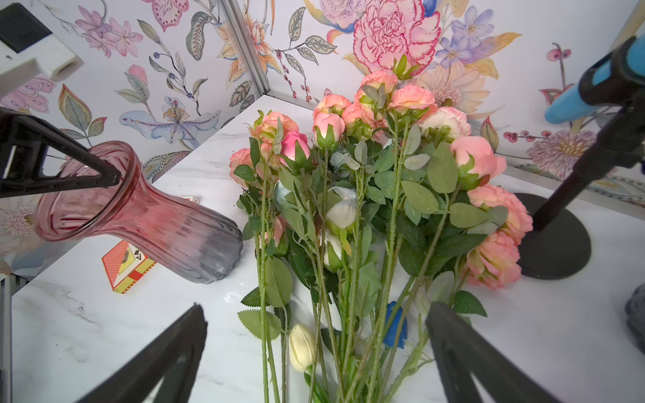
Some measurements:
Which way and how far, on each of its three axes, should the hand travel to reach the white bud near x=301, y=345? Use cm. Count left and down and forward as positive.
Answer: [1.6, 17.2, 9.5]
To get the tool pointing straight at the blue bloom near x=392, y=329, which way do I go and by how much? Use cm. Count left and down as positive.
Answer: [-8.4, 14.6]
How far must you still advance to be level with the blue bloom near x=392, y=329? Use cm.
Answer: 9.6
